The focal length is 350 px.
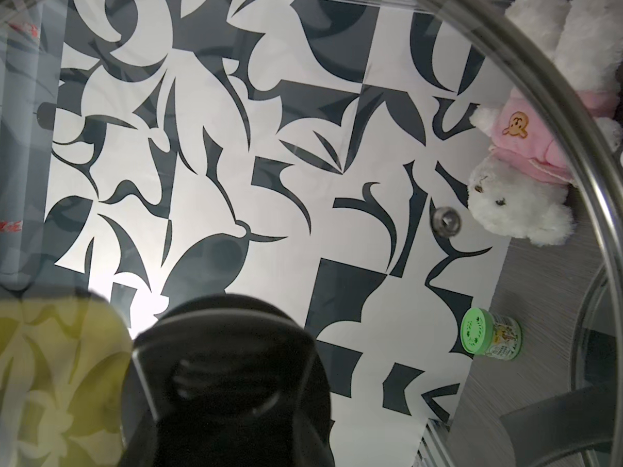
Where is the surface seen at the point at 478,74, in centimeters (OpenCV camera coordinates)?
(29.3, -27.2, 71.3)

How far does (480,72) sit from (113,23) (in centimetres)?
73.8

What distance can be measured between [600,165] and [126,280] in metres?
0.79

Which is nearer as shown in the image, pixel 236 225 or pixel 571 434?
pixel 571 434

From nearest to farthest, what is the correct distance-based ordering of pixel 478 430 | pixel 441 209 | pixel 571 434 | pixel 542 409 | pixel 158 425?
pixel 158 425 < pixel 571 434 < pixel 542 409 < pixel 478 430 < pixel 441 209

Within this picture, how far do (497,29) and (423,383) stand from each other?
75.4 centimetres

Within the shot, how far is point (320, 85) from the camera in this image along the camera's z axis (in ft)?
2.30

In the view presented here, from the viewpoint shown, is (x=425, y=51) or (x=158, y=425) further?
(x=425, y=51)

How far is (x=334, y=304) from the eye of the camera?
2.476ft

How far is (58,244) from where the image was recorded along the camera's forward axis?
0.71 m

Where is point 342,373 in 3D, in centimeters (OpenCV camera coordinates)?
(5.6, 27.8, 77.3)

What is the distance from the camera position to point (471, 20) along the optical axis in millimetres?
127

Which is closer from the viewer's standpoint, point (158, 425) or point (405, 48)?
point (158, 425)

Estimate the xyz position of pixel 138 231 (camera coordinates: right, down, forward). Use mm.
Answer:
(-386, -3, 709)

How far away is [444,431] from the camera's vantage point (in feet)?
2.51

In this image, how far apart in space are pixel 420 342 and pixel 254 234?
0.39 m

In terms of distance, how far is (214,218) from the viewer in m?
0.71

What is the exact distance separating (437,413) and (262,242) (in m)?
0.48

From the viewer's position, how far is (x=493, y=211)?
0.58 meters

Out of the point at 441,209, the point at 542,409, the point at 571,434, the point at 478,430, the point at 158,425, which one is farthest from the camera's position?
the point at 441,209

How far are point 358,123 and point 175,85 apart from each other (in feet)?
1.26

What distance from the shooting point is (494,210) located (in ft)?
1.90

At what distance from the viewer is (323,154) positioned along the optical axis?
0.72 metres
